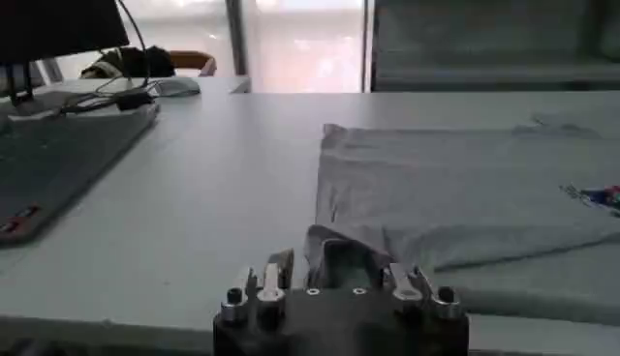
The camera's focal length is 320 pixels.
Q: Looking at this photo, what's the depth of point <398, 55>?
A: 1.42 m
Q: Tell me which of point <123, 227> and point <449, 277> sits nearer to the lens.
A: point <449, 277>
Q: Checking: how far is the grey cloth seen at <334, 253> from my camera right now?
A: 0.24 m
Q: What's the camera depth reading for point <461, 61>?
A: 1.28 m
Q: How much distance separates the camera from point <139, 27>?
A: 1.81 m
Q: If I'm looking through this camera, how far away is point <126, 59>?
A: 1.55 m
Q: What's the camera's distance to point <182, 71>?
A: 1.78 m
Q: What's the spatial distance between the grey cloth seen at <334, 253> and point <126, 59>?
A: 1.73 m
